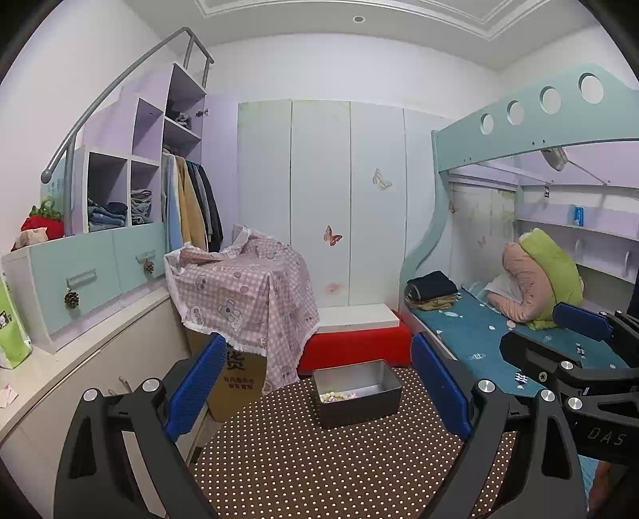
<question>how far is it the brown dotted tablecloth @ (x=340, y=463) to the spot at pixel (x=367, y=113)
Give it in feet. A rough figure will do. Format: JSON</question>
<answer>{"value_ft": 6}</answer>
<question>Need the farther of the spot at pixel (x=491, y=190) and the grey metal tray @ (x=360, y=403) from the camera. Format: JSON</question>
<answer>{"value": "spot at pixel (x=491, y=190)"}</answer>
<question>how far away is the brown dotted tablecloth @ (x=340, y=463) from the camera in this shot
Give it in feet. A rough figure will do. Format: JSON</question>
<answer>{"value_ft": 1}</answer>
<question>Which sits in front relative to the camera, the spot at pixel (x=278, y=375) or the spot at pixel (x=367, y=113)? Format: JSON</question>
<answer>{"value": "spot at pixel (x=278, y=375)"}</answer>
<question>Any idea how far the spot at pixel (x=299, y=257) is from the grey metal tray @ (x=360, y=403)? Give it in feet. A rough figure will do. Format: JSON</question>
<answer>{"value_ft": 4}</answer>
